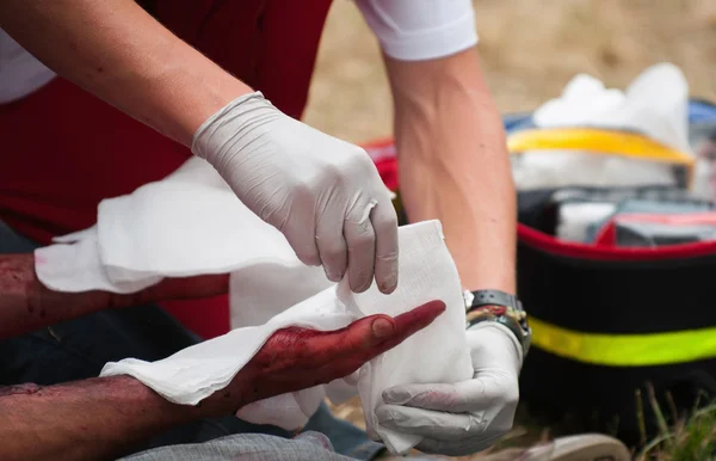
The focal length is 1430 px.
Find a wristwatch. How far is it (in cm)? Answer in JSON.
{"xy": [499, 313], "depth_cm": 117.2}
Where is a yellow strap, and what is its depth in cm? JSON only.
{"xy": [596, 142], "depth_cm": 160.7}
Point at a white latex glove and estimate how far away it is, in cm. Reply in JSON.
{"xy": [307, 190], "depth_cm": 99.4}
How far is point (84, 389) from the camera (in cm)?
105.5
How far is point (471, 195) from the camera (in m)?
1.265
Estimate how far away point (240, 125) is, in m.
1.008
